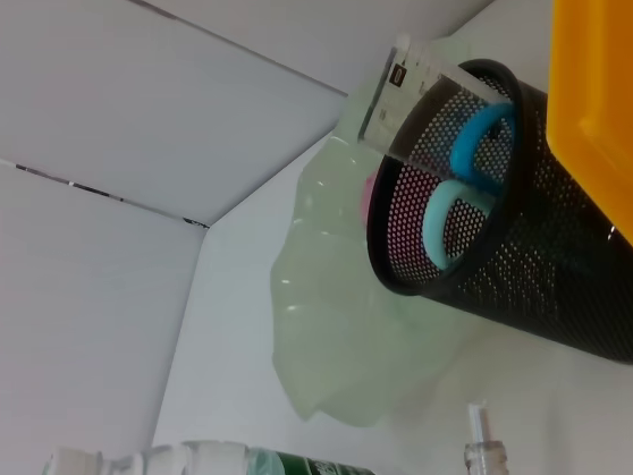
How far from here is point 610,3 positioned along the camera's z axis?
16.2 centimetres

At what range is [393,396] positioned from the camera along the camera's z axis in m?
0.40

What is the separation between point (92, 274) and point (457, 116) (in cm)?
71.5

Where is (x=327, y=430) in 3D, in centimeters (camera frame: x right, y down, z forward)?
(0.7, 12.7, 45.7)

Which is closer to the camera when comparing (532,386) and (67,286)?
(532,386)

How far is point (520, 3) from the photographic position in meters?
0.40

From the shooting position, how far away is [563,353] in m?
0.29

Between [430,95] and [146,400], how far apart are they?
0.73 meters

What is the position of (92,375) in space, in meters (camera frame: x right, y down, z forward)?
(-0.259, 0.160, 0.809)

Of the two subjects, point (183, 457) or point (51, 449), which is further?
point (51, 449)

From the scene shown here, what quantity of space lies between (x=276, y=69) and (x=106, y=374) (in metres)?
0.45

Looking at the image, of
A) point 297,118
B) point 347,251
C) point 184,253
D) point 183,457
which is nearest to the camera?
point 183,457

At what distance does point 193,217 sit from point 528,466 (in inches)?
25.85

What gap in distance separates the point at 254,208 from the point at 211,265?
12.1 cm

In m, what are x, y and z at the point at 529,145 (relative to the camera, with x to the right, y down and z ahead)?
(0.060, -0.026, 0.194)

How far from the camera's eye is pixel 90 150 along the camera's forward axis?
0.75 m

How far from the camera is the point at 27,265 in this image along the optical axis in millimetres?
802

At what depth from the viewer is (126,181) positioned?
0.81m

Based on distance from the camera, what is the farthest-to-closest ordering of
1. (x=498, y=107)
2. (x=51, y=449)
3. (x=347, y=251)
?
(x=51, y=449) > (x=347, y=251) > (x=498, y=107)

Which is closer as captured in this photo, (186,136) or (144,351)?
(186,136)

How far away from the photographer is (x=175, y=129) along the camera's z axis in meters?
0.67

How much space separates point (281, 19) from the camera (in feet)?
1.60

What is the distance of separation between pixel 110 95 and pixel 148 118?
42 mm
